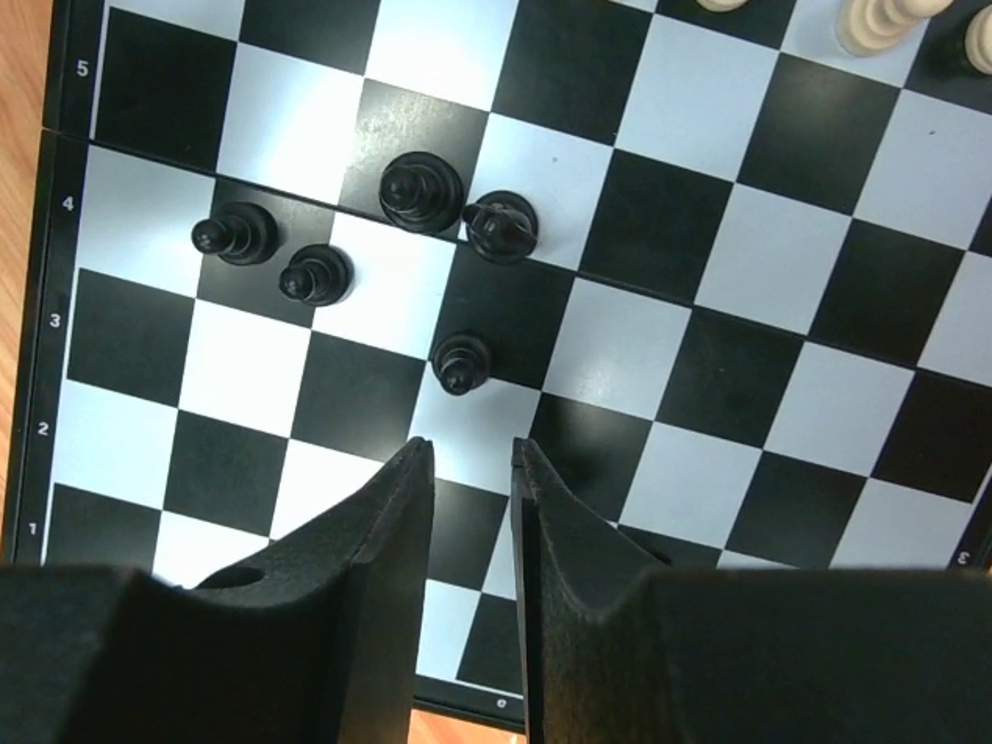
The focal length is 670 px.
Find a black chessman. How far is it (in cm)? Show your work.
Location: (424, 196)
Endpoints: (421, 152), (421, 232)
Apparent span = 232 - 152 = 80 px
Real span ≈ 1.9 cm
Depth = focal length * real span / apparent span = 670 * 1.9 / 80 = 15.9 cm
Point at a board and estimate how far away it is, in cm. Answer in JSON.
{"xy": [795, 325], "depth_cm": 17.4}
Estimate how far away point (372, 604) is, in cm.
7.8
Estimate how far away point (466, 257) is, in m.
0.17
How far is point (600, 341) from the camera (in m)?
0.18
